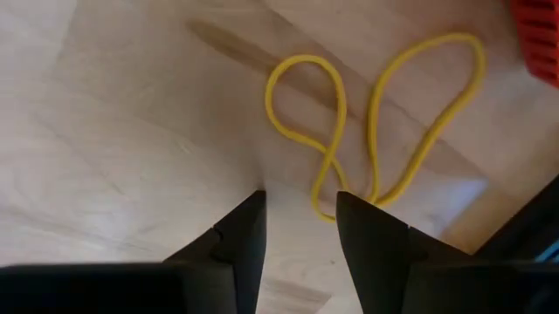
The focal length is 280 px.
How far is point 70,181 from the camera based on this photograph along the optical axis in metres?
0.089

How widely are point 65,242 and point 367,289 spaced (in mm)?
102

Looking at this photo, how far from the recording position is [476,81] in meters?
0.105

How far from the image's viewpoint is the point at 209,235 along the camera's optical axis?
0.223 feet

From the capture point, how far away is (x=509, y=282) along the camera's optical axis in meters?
0.038

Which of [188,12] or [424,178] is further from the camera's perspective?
[424,178]

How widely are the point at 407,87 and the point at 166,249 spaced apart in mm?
108

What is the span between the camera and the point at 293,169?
10.5cm

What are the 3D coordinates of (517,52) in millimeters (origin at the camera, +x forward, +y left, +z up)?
(103, -88, 38)

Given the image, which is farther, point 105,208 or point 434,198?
point 434,198

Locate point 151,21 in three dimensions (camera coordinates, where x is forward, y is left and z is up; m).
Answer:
(0.074, 0.033, 0.035)

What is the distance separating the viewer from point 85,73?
7.6cm

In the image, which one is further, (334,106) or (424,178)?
(424,178)

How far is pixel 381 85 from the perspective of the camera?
0.096 metres

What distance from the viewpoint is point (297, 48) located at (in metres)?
0.085

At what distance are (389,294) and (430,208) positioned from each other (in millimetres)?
79

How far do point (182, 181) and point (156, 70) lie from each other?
0.124ft

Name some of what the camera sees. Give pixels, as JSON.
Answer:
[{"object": "yellow band", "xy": [376, 122]}]
